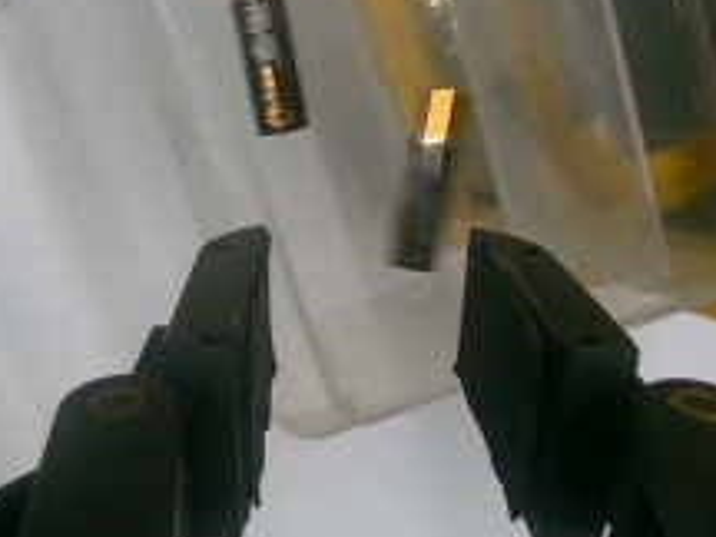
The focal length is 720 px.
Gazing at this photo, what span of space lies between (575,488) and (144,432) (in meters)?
0.05

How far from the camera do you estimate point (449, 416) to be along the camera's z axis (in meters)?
0.35

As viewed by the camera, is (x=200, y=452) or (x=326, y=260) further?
(x=326, y=260)

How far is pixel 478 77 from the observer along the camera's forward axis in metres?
0.22

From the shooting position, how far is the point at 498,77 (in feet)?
0.71

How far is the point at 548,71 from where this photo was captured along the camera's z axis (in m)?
0.20

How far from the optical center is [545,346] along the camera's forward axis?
8.2cm

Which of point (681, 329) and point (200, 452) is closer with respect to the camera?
point (200, 452)

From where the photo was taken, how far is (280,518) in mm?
341

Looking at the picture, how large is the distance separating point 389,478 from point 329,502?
1.22 inches

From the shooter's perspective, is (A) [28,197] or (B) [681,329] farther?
(B) [681,329]

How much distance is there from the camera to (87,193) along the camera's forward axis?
0.972ft

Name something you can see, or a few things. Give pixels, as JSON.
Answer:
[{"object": "blurred battery", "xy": [422, 180]}]

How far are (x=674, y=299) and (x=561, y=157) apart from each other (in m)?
0.08

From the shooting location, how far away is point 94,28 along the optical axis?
287mm

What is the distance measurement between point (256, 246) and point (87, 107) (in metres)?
0.22

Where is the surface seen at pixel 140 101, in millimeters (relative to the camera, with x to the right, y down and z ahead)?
(-91, -70, 296)

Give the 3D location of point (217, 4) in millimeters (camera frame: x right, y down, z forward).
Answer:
(-59, -110, 298)
